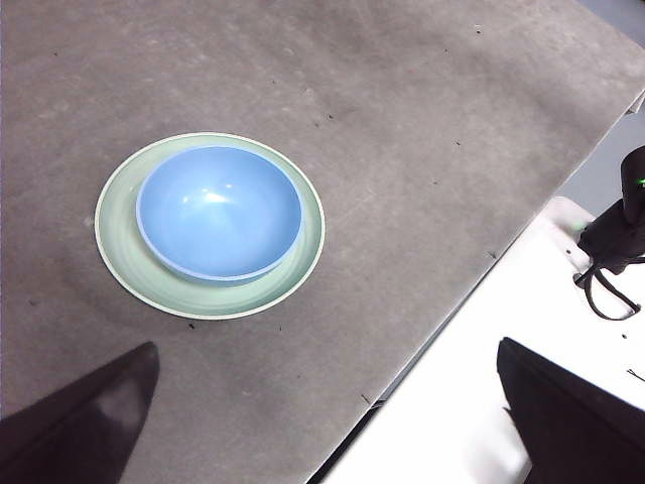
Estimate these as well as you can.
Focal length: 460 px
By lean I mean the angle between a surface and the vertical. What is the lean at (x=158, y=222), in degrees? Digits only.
49
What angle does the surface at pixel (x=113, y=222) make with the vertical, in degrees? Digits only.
47
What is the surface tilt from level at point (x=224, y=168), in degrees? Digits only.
54
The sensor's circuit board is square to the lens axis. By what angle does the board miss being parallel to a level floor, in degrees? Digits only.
33
